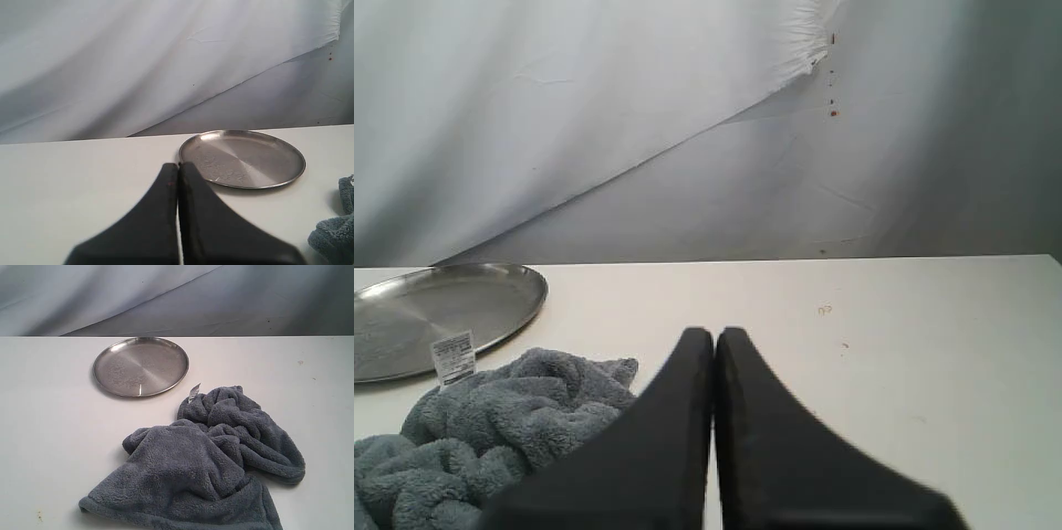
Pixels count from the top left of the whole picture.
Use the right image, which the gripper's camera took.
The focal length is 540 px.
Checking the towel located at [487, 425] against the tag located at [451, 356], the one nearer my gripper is the towel.
